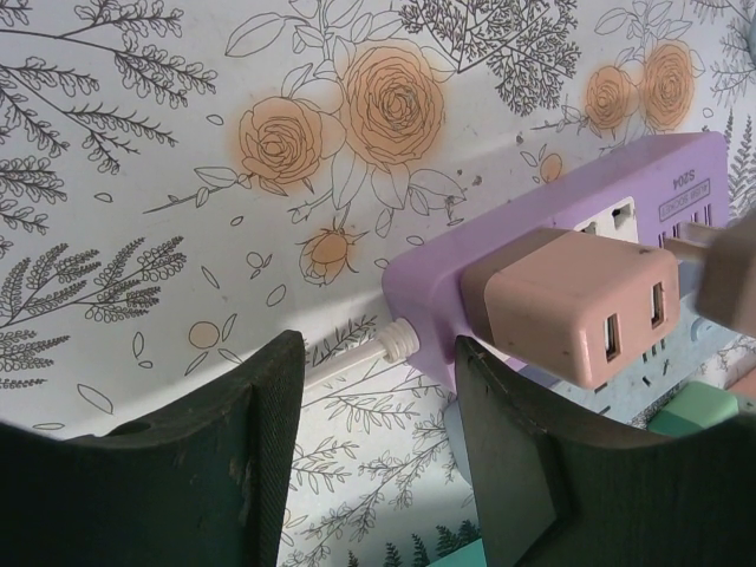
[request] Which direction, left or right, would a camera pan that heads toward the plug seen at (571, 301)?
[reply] Right.
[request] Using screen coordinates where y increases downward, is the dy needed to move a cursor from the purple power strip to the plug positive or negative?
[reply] Positive.
